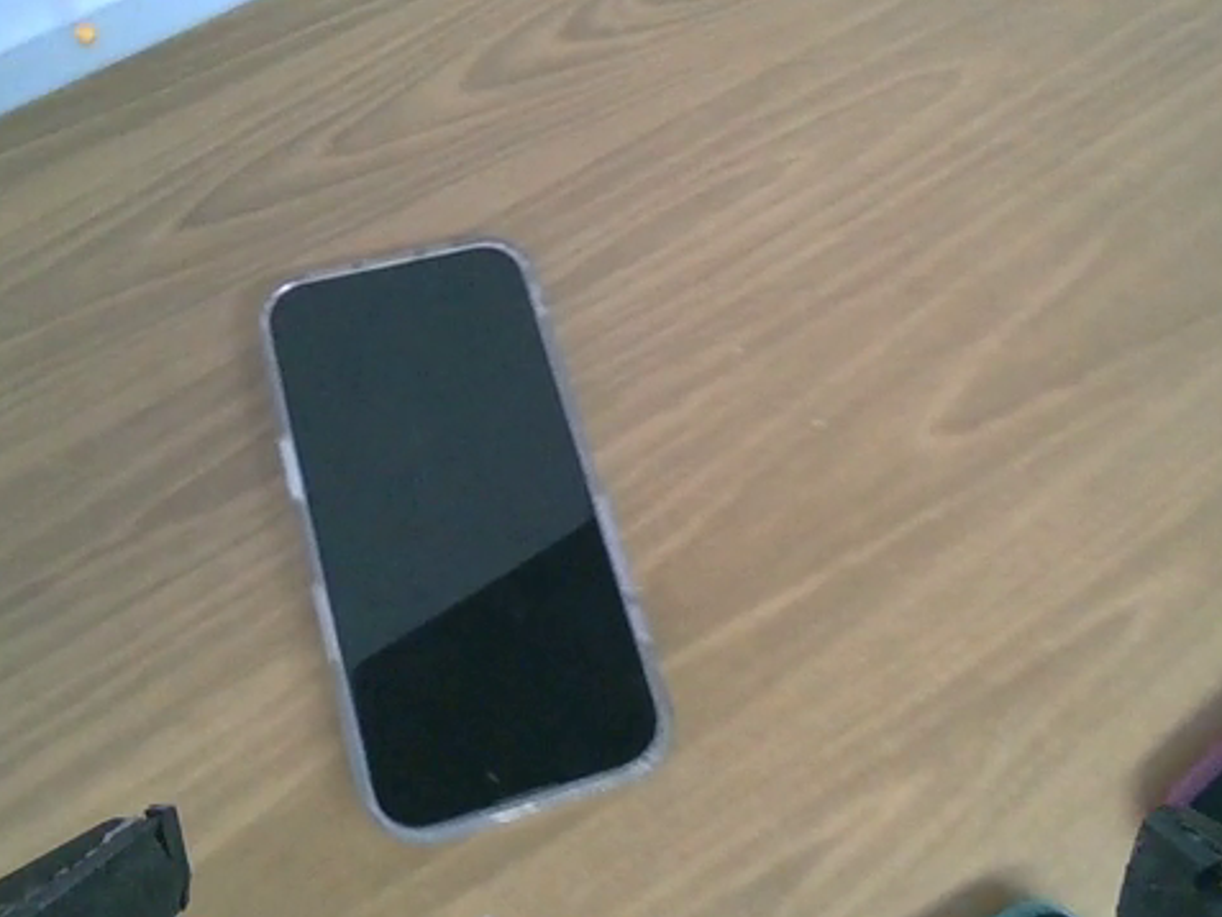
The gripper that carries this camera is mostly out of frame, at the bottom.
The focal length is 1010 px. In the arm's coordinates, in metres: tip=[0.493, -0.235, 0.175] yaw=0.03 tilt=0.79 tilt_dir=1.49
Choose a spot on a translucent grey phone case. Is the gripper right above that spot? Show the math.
Translucent grey phone case: at (467, 534)
Where the gripper would land: (581, 869)
Offset right in the image ≈ -0.030 m
Offset up in the image ≈ 0.081 m
Image right, in the arm's axes = (cos(yaw), sin(yaw)) = (cos(0.03), sin(0.03)) = (1.000, 0.030)
Image up, in the arm's axes = (-sin(yaw), cos(yaw)) = (-0.030, 1.000)
Move = offset right × image right + offset up × image up = -0.030 × (1.000, 0.030) + 0.081 × (-0.030, 1.000) = (-0.032, 0.080) m
New position = tip + move = (0.493, -0.235) + (-0.032, 0.080) = (0.461, -0.155) m
Distance to move = √((-0.032)² + 0.080²) = 0.086 m
Lined up (within 0.02 m)? 0.086 ≥ 0.02, so no
